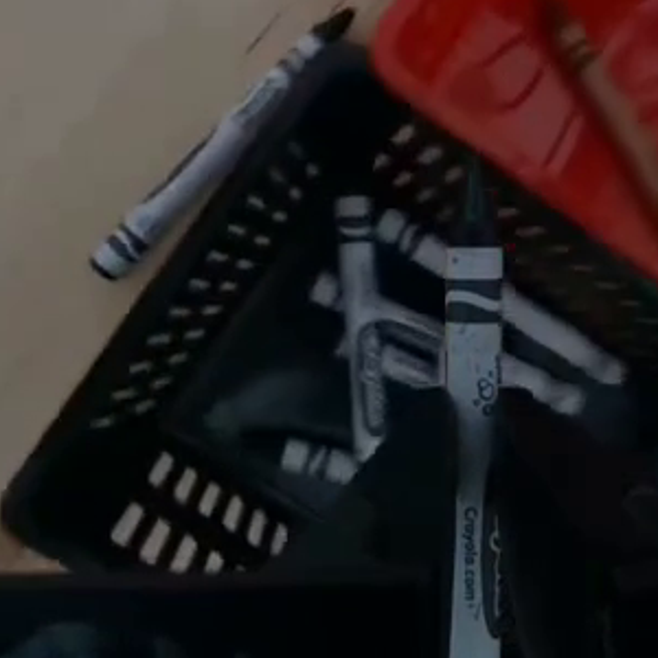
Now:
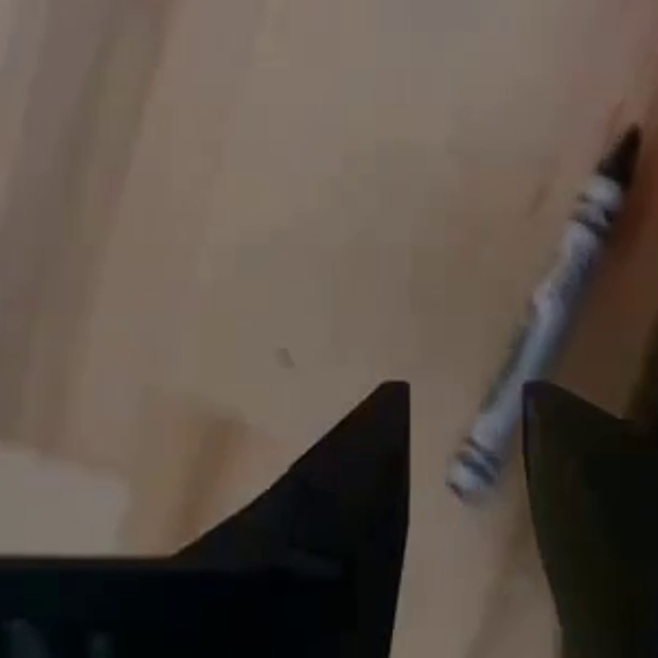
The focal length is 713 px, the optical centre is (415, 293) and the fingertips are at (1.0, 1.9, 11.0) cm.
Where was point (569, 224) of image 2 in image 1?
[272, 67]
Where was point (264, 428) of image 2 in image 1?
out of view
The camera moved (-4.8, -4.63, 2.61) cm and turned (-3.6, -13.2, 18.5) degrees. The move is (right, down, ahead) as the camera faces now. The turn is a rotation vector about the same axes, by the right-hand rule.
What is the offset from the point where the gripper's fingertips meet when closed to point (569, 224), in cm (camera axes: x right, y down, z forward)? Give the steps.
In image 1: (272, 67)
Lens distortion: small
Without the rotation = (272, 67) rotated by (3.6, 13.2, -18.5) degrees = (364, 56)
Disparity in x = 364 - 569 = -205 px
Pixels from centre = 364 - 415 = -51 px
Depth = (focal length * move right - pixels from centre * move ahead) / disparity = (713 * (-4.8) - (-51) * 2.61) / (-205) = (-3422.4 - (-133.11)) / (-205) = -3289.29 / (-205) = 16.0 cm
Right of the camera = (x - centre x) * depth / focal length = (569 - 415) * 16.0 / 713 = 3.5 cm
Down from the camera = (y - centre y) * depth / focal length = (224 - 293) * 16.0 / 713 = -1.5 cm
From the fingertips = (right, down, depth) - fingertips = (3.5, -1.5, 16.0) - (1.0, 1.9, 11.0) = (2.5, -3.4, 5.0) cm
Between the fingers? no
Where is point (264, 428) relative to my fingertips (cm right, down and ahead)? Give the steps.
In image 1: out of view, so can't triangulate
Estimated depth: about 16.9 cm
Right of the camera = (x - centre x) * depth / focal length = (264 - 415) * 16.9 / 713 = -3.6 cm
Down from the camera = (y - centre y) * depth / focal length = (428 - 293) * 16.9 / 713 = 3.2 cm
From the fingertips = (right, down, depth) - fingertips = (-3.6, 3.2, 16.9) - (1.0, 1.9, 11.0) = (-4.6, 1.3, 5.9) cm
Between the fingers? no
